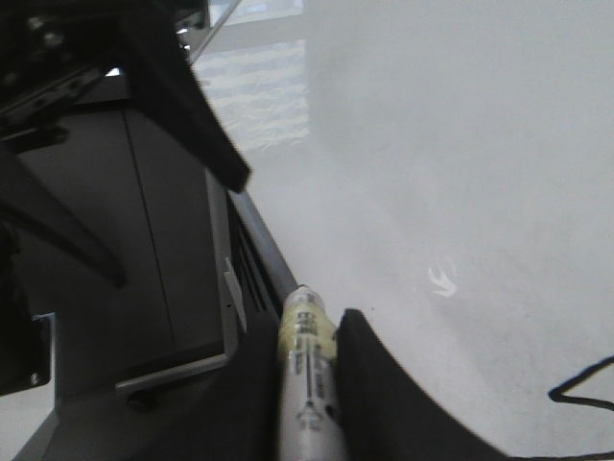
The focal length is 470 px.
Please tell me the depth of the surface at (x=271, y=208) as seen from the camera. Answer in cm. Round it. Leave out the unit.

45

Compare the surface at (x=558, y=434) with the surface at (x=268, y=268): which one is closer to the camera?

surface at (x=558, y=434)

Verify: the surface at (x=575, y=424) has smaller depth from the camera than the surface at (x=375, y=309).

yes

From where the camera stands, is the surface at (x=35, y=196) or the surface at (x=449, y=273) closer?

surface at (x=35, y=196)

How distant is the surface at (x=35, y=196) from the surface at (x=575, y=424) (cm)? Round it. Leave out the unit.

25

